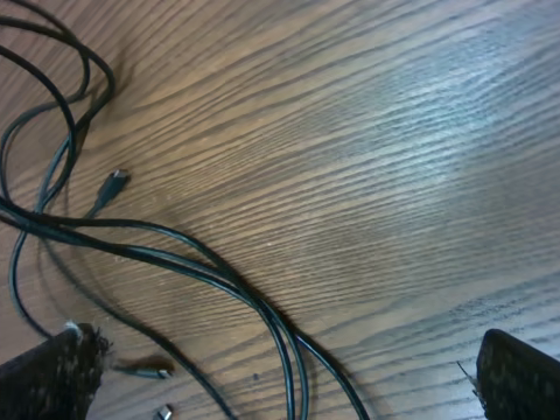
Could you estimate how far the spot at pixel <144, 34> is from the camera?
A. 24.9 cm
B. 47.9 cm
A

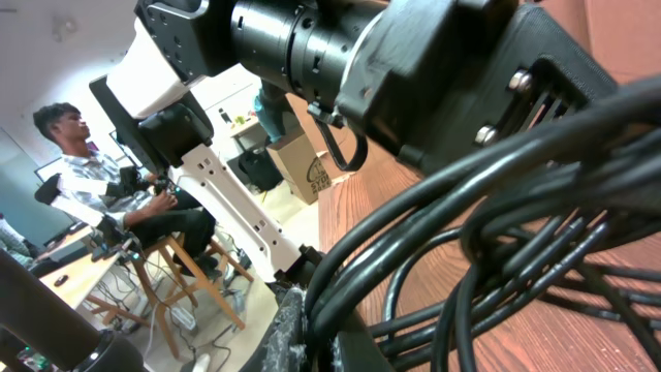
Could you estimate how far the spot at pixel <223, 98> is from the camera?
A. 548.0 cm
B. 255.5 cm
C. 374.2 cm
C

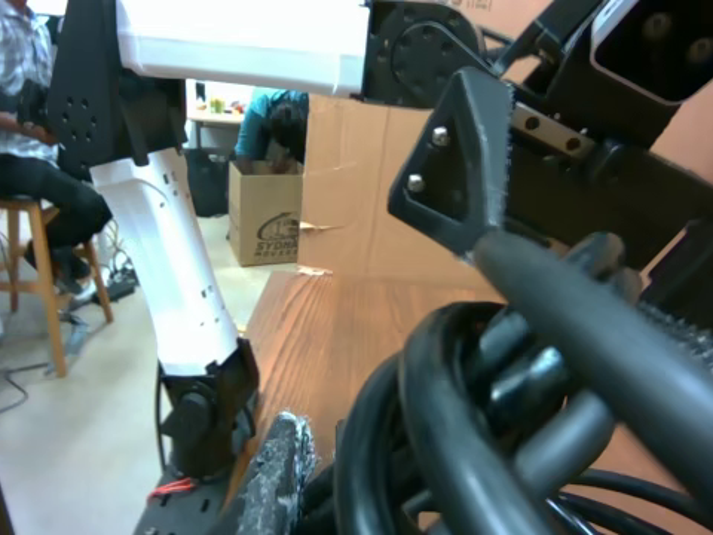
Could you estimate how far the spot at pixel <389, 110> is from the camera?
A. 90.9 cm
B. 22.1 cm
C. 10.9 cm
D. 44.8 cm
A

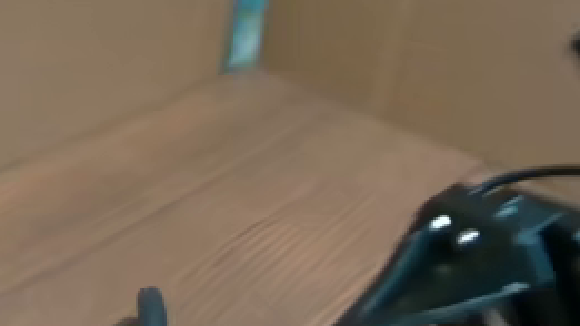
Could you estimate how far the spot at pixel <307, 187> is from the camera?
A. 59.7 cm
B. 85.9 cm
B

